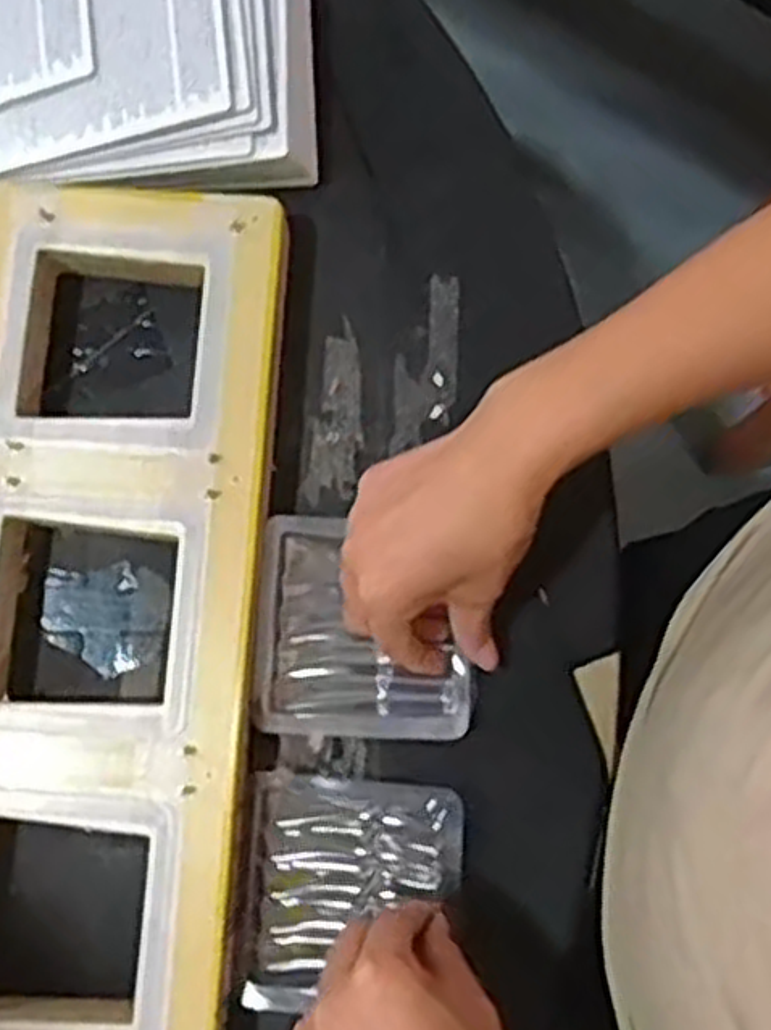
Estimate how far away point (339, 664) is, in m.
0.51
